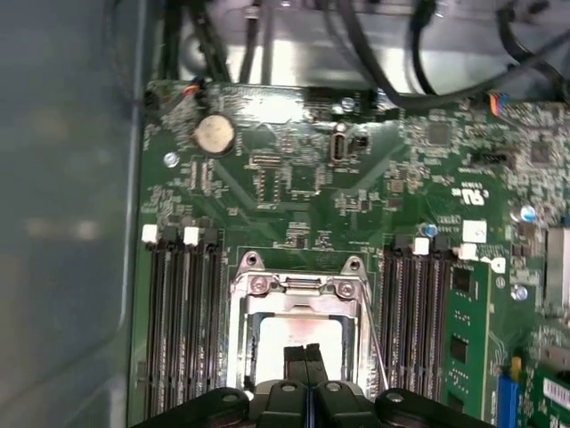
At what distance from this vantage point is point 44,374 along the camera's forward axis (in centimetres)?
12.2

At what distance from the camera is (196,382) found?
0.19 m

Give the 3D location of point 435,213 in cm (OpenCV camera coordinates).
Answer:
(8.4, -0.2, 19.4)

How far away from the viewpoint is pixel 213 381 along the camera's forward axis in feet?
0.62

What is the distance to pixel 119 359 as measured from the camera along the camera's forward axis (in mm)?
180

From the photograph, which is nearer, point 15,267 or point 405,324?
point 15,267

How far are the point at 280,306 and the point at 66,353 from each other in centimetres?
9.6

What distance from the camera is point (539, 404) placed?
168mm

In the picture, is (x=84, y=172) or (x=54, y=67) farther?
(x=84, y=172)

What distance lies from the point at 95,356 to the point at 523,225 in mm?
227

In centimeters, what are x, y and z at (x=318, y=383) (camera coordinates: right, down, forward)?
(1.2, 5.6, 11.9)

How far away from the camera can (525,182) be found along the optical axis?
196mm

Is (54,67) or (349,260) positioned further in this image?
(349,260)

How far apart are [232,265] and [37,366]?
9.5 cm

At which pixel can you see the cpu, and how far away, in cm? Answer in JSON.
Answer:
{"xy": [271, 343], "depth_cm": 18.2}

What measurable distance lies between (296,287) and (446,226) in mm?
90

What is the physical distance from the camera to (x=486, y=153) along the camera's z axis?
0.625 ft

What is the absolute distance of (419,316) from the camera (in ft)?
0.62
